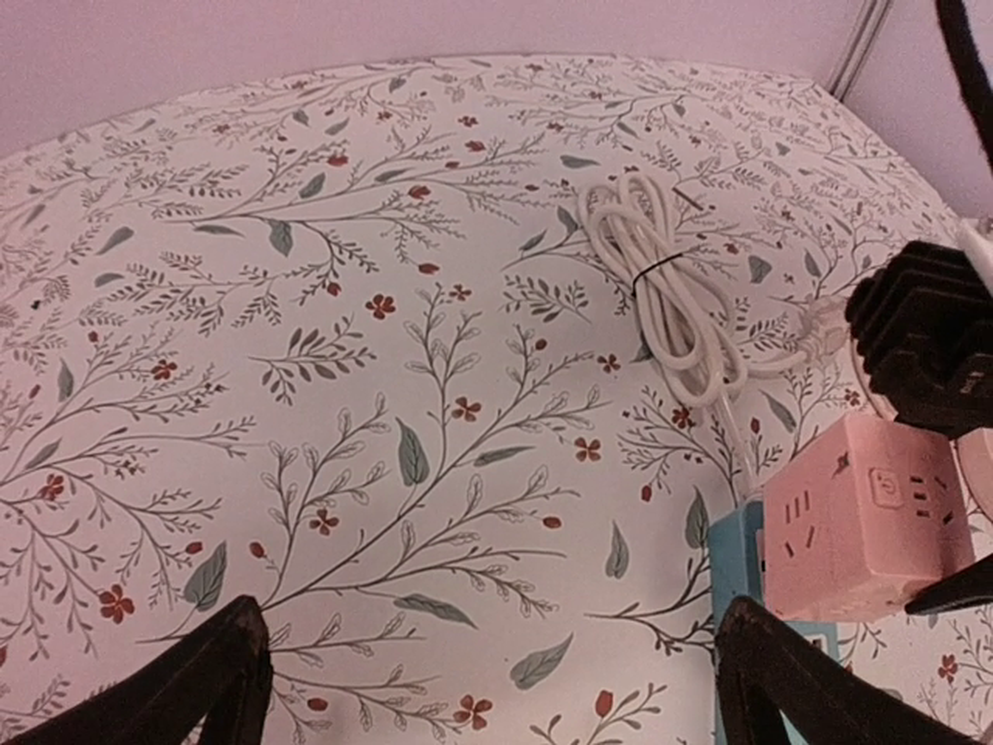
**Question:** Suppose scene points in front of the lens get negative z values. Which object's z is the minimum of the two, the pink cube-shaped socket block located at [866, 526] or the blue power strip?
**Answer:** the blue power strip

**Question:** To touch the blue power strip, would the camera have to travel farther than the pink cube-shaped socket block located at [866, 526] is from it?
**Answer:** yes

